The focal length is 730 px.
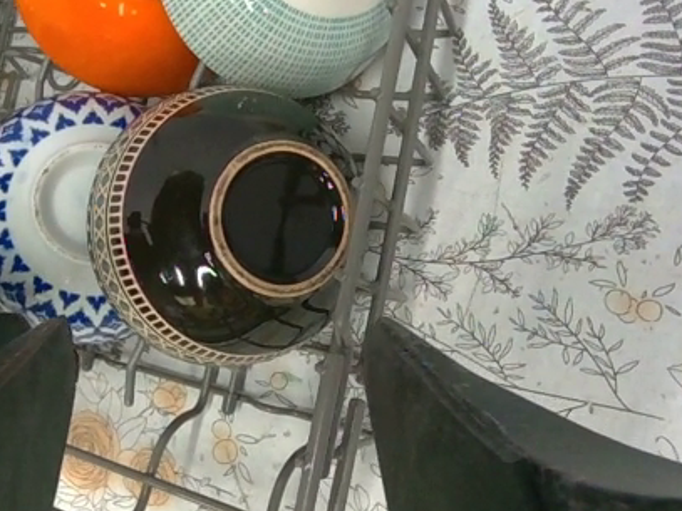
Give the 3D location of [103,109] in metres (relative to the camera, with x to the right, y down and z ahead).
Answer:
(-0.099, -0.061, 0.292)

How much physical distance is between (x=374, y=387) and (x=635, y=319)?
18.2cm

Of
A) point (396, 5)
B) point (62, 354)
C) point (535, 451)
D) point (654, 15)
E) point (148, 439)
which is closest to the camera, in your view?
point (535, 451)

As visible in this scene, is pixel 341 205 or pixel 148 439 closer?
pixel 341 205

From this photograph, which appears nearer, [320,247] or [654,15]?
[320,247]

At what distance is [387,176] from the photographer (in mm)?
325

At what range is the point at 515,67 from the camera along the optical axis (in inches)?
12.36

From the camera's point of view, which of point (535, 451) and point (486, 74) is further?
point (486, 74)

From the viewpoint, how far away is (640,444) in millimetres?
280

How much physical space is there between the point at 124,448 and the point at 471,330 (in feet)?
0.577

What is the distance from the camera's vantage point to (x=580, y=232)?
297 mm

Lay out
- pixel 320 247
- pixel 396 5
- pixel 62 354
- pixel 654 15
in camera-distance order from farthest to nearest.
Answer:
pixel 654 15 → pixel 396 5 → pixel 320 247 → pixel 62 354

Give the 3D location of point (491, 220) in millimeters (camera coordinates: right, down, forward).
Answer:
(60, -14, 308)

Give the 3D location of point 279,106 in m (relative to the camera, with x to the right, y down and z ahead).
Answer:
(-0.024, -0.056, 0.271)

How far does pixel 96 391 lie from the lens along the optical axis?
1.170 feet

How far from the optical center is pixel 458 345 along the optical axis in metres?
0.305

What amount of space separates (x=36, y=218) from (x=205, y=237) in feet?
0.262

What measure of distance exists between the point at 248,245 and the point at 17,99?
0.816ft

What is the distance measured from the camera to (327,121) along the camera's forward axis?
33.7 cm

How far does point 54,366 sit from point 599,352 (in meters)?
0.222

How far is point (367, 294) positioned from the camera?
0.319 meters

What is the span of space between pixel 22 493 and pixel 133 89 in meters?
0.258

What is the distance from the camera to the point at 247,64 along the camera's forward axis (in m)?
0.285
